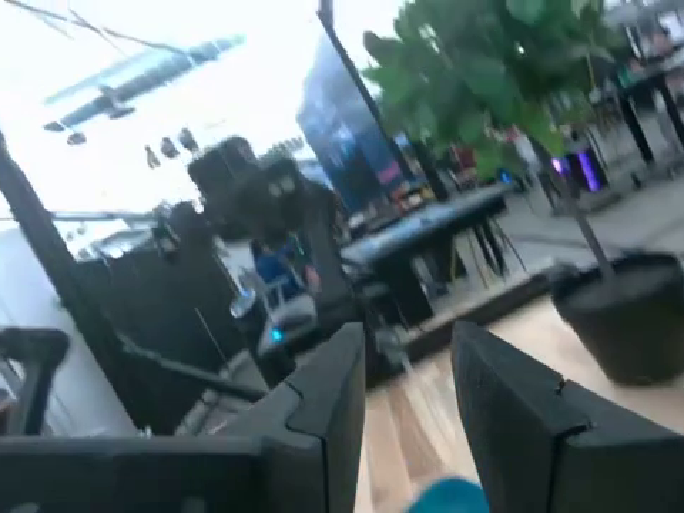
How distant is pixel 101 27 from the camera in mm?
3806

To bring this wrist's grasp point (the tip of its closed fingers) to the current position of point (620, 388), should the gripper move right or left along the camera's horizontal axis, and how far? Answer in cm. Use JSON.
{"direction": "right", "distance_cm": 25.8}

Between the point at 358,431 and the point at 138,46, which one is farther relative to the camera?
the point at 138,46

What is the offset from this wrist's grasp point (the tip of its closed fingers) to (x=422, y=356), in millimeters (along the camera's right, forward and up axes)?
(119, 654, -148)

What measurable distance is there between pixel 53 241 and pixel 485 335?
2.560 ft

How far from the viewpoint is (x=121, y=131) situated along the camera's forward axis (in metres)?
4.036

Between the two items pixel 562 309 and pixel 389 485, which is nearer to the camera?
pixel 562 309

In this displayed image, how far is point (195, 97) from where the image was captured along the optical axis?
4.104 metres

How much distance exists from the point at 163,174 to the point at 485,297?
3894 millimetres

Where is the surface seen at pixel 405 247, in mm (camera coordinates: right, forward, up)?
(162, 1166, 23)

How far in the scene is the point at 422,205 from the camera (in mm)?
1594

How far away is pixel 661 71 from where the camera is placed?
12.609ft

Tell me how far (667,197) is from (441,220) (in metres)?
3.416

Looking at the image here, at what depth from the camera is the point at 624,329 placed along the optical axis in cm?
40.0

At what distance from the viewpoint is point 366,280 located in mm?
1154

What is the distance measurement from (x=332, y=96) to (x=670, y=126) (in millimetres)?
4090

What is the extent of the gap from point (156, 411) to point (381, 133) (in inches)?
28.77

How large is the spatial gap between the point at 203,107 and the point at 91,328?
378.0 cm

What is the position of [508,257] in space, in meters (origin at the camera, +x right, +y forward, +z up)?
(0.576, 1.571, -0.003)

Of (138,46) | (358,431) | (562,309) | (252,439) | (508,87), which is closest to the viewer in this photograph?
(252,439)

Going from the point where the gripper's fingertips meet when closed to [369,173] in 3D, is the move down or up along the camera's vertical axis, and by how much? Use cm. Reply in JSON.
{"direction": "up", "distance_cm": 23.8}

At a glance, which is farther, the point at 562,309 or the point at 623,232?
the point at 623,232

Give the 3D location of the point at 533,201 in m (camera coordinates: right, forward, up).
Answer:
(2.211, 5.207, 0.631)

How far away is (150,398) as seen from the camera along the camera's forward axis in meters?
0.749

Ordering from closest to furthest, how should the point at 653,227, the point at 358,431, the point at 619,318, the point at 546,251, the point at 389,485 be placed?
the point at 358,431 < the point at 619,318 < the point at 389,485 < the point at 653,227 < the point at 546,251

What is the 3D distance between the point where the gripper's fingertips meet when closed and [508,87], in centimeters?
31.8

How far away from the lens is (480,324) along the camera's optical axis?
0.760m
